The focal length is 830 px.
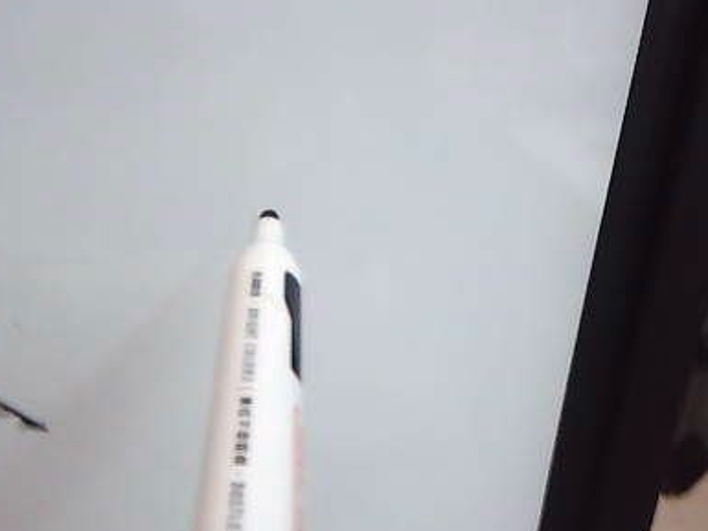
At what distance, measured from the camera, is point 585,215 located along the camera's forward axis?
0.287 metres

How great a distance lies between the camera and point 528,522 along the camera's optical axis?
0.325 metres

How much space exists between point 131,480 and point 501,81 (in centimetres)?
20.8

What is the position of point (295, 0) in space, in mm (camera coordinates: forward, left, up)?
(271, 19, 84)

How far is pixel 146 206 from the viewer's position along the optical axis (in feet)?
0.970

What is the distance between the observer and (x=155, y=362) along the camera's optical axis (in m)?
0.315

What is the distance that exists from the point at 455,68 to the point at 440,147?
0.026m

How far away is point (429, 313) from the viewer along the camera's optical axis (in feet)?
0.990

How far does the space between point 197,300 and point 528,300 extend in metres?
0.119

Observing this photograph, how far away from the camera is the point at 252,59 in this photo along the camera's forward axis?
0.910 feet

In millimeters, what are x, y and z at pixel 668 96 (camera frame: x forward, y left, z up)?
(265, -96, 51)

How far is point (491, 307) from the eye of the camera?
0.983 feet

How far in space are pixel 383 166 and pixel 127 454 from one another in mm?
155

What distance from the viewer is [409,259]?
0.296 metres

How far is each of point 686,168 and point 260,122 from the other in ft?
0.447

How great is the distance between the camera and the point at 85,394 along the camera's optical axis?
32.2 centimetres

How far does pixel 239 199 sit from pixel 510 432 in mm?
133

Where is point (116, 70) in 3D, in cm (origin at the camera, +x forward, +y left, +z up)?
(28.1, 8.0, 6.5)
